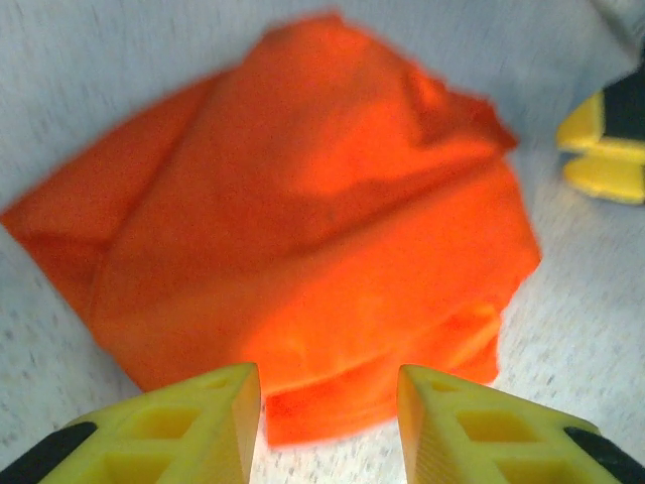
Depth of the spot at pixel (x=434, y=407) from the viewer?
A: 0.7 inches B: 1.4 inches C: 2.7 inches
C
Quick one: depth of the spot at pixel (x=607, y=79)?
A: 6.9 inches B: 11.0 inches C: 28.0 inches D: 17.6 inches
D
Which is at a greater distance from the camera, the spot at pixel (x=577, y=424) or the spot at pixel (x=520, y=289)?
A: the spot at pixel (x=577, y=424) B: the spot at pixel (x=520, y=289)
B
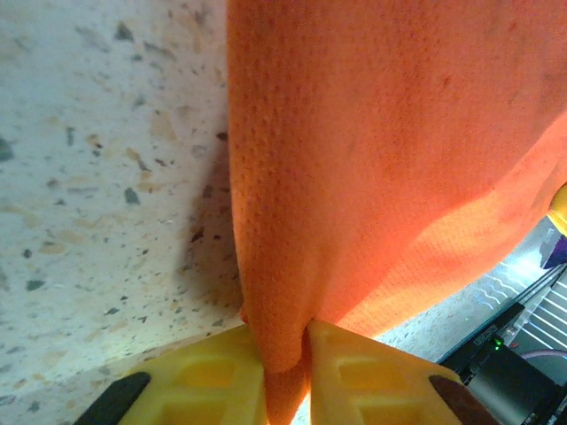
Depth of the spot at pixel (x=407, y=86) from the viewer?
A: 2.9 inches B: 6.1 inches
A
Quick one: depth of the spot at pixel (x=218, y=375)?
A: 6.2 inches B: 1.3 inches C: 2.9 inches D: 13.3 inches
C
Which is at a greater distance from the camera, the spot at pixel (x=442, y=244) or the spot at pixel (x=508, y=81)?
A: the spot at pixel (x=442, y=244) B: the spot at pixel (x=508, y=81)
A
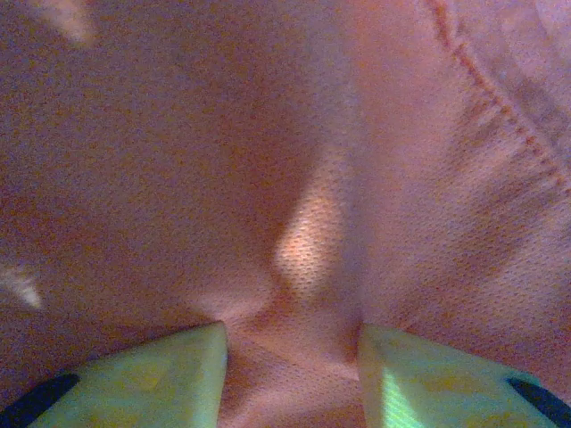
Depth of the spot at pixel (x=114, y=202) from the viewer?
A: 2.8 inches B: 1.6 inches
A
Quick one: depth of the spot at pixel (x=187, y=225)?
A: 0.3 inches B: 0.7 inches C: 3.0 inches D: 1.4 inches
C
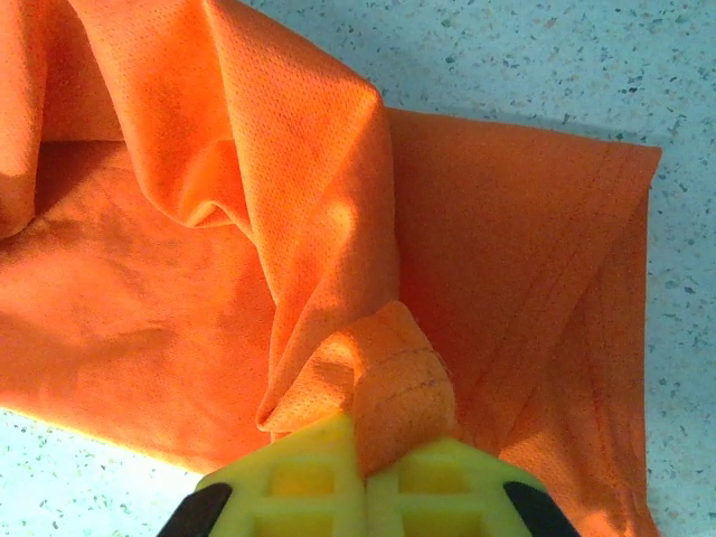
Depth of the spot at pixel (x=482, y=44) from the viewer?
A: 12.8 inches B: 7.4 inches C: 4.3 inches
B
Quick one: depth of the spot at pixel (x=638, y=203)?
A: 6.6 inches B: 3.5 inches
A
